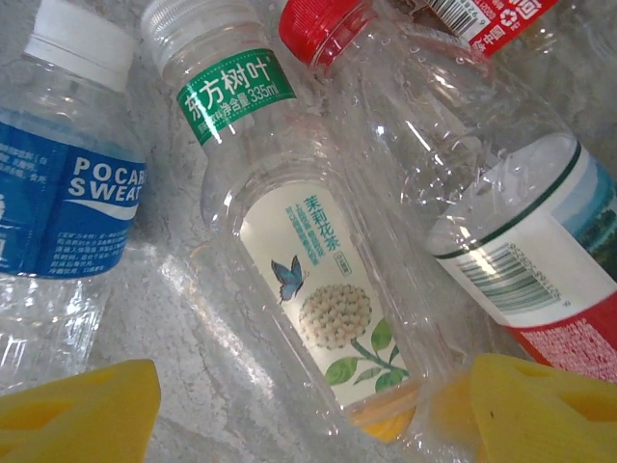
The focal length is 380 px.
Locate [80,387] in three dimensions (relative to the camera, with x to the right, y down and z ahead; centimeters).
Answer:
(-4.6, 3.1, 7.4)

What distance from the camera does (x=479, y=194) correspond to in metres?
0.120

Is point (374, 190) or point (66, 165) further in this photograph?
point (374, 190)

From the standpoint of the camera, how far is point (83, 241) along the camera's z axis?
5.13 inches

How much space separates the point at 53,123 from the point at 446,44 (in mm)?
134

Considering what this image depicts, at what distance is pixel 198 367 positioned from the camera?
0.621 ft

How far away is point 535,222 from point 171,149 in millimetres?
147

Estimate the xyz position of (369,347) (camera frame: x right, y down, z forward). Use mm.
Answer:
(20, 38, 124)

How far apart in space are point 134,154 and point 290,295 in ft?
0.267

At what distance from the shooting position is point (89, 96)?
13.0 centimetres

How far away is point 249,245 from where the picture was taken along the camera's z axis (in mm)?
120

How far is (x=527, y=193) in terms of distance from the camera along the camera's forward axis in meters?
0.112

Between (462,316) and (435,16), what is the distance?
0.136 m

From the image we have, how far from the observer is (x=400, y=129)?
0.141m

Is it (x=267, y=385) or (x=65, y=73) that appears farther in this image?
(x=267, y=385)

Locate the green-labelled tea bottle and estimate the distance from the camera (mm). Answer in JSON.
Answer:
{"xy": [313, 289], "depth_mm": 120}

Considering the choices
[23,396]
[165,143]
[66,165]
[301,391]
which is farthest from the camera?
[301,391]

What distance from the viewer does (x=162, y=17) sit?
0.393 feet
